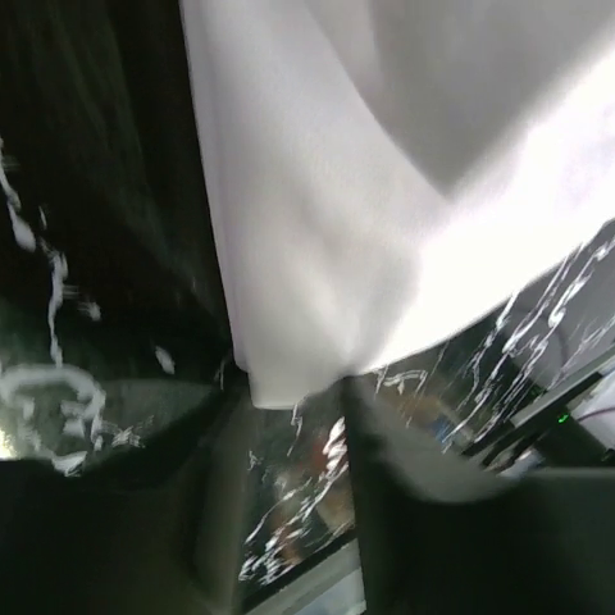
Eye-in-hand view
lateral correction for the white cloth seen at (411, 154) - right
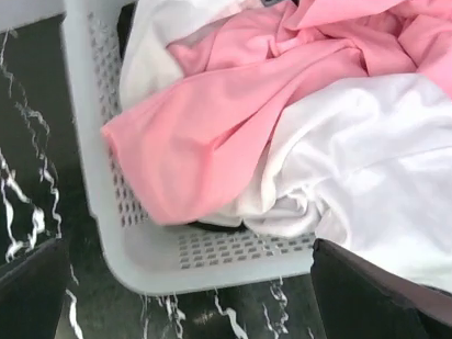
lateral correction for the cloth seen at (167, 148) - left
